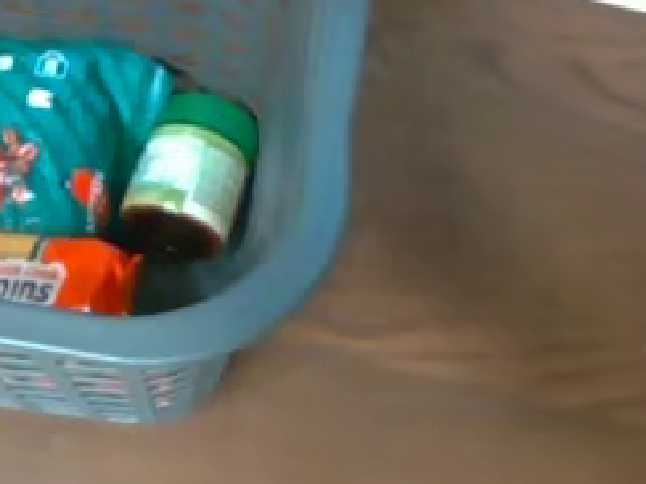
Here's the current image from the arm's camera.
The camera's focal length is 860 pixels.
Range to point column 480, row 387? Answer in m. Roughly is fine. 0.57 meters
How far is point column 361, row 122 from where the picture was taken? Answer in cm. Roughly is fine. 66 centimeters
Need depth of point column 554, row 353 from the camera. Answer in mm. 587 millimeters
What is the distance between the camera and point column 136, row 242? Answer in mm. 537 millimeters
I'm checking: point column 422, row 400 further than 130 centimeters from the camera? no
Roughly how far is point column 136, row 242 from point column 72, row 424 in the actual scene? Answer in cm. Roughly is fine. 12 centimeters
